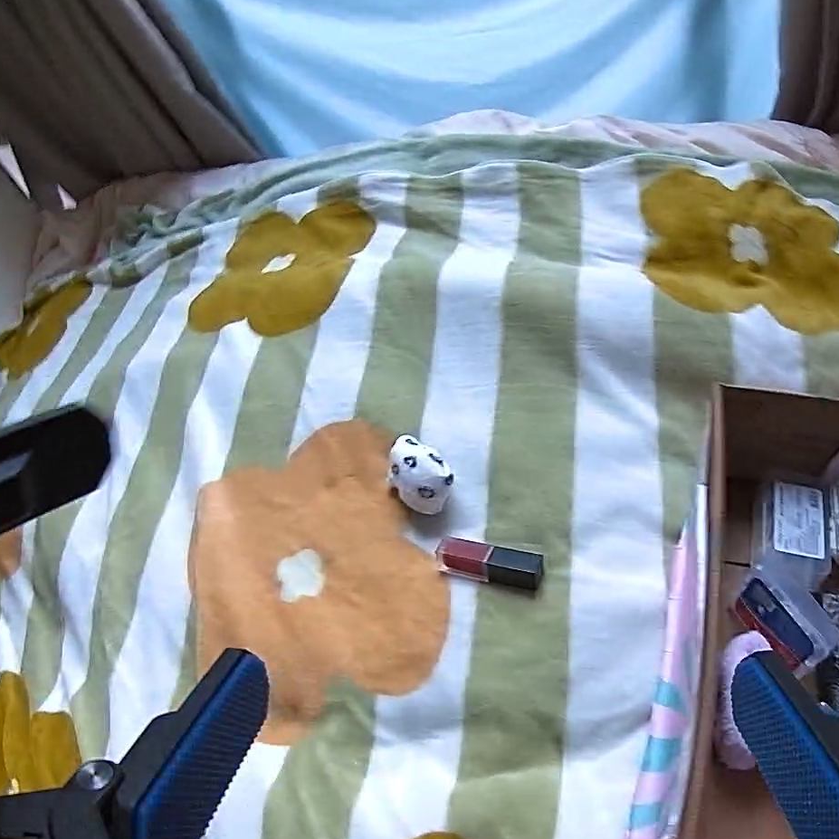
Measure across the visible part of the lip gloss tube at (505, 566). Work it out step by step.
Actual size ≈ 8.7 cm
Edge pixels: (436, 550), (543, 576)
Size in the image = √((543 - 436)² + (576 - 550)²) = 110 px
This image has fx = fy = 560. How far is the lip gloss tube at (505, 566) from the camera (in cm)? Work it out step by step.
Depth = focal length · actual size / size in the image = 560 · 8.7 / 110 = 44.3 cm
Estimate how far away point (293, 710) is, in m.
0.397
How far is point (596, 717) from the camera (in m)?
0.365
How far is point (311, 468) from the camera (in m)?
0.504
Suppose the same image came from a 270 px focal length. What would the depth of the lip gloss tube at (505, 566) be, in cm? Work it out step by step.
Depth = focal length · actual size / size in the image = 270 · 8.7 / 110 = 21.4 cm
